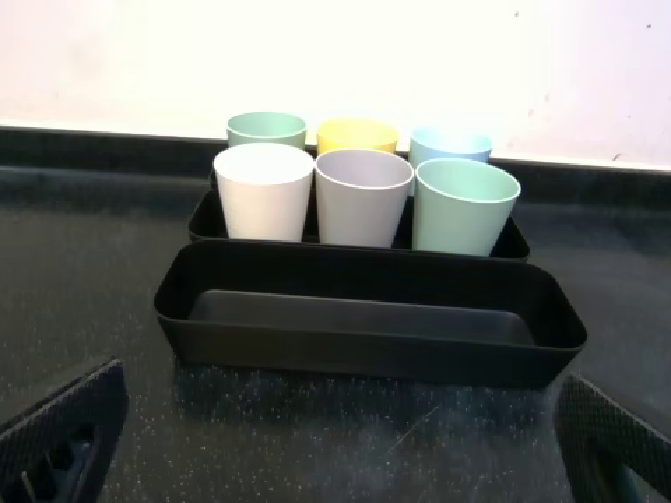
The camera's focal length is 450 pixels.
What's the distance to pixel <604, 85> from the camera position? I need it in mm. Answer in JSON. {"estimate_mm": 463}
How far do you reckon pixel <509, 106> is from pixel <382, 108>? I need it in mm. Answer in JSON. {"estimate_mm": 131}
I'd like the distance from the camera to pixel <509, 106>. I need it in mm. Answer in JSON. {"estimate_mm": 476}
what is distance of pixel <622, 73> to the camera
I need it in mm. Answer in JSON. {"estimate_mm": 456}
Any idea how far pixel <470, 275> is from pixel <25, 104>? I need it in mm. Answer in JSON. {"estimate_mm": 508}
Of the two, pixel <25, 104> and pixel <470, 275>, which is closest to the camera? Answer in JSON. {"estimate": "pixel <470, 275>"}
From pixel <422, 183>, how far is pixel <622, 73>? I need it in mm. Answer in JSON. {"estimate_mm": 279}
